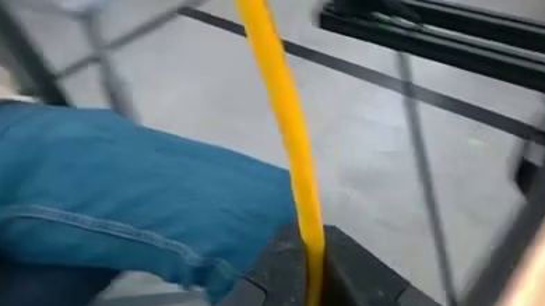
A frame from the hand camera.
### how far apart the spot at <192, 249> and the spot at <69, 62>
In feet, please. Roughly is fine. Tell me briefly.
About 7 feet apart.

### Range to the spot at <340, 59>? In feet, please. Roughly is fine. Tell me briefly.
Roughly 6 feet.

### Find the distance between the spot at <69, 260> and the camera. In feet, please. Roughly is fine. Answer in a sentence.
I'd say 2 feet.

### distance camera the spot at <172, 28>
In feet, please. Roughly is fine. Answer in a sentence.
I'd say 7 feet.

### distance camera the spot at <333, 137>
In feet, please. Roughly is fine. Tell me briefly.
About 5 feet from the camera.

